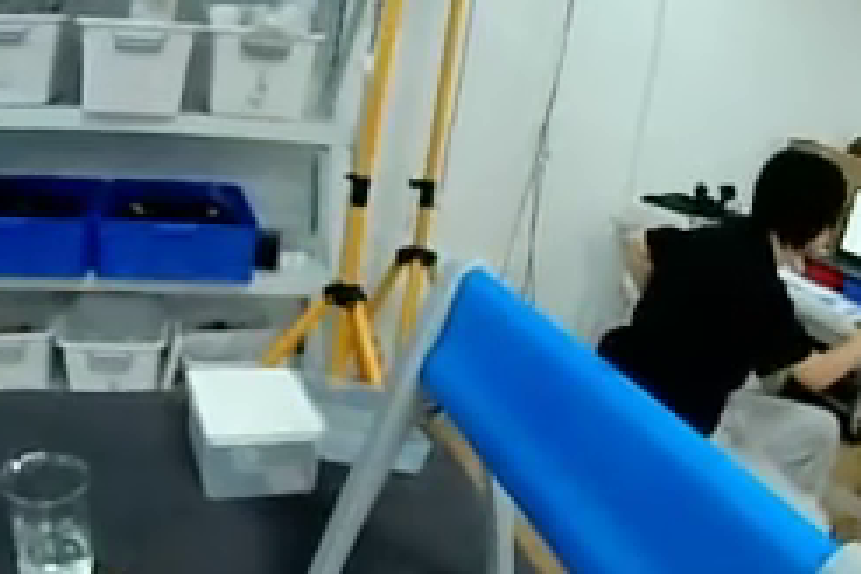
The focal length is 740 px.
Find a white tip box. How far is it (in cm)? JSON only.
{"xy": [257, 428], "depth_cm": 61.0}
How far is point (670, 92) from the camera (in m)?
2.745
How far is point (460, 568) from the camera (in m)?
0.569
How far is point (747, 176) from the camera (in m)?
3.020
